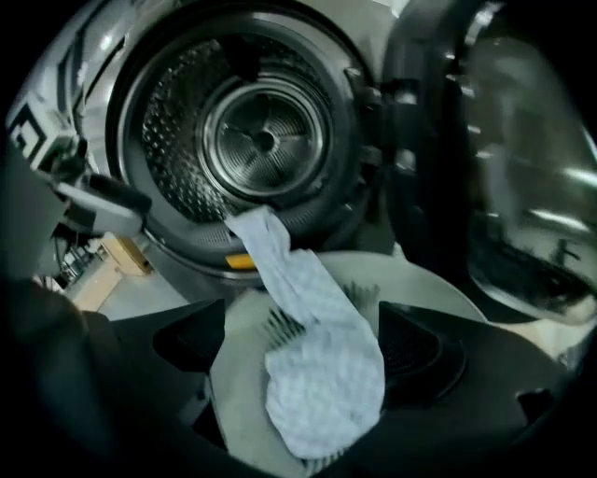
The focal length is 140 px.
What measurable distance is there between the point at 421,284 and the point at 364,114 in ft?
0.76

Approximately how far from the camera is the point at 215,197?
55.9 centimetres

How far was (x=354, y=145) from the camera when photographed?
159 millimetres

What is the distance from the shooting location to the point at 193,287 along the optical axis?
0.29 metres

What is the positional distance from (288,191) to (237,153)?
0.950 ft

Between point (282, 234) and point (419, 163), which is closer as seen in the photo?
point (419, 163)

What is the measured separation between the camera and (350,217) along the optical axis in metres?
0.21

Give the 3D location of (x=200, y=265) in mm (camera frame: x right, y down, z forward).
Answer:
(-213, 63, 267)

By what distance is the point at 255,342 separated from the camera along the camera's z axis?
0.625 ft

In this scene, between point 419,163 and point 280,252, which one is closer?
point 419,163

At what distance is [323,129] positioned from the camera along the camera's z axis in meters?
0.48

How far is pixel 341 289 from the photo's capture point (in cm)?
22.9

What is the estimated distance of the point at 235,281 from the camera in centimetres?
27.7

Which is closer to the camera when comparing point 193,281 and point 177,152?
point 193,281

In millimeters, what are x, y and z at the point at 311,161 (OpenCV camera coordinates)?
(53, -324, 564)

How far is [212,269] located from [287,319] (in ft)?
0.62

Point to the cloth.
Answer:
[317, 373]

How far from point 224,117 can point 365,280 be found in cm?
75.0
